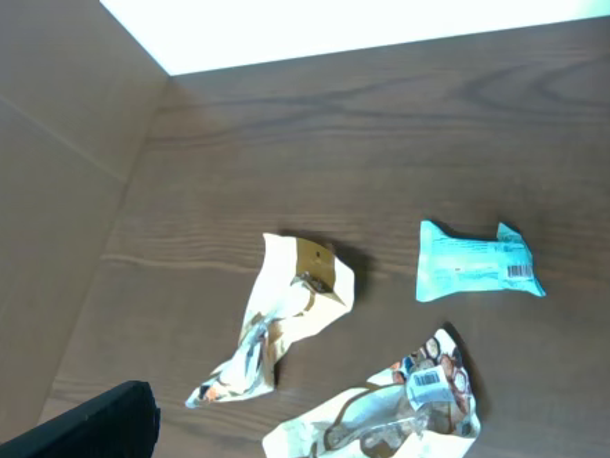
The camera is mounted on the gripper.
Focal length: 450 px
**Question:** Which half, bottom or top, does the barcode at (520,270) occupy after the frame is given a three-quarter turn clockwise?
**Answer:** top

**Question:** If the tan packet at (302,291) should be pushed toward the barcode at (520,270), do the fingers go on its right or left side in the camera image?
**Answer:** left

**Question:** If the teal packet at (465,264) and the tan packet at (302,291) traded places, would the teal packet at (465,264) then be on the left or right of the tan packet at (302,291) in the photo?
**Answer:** left

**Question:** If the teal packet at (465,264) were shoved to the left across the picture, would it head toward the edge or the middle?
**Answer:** the middle

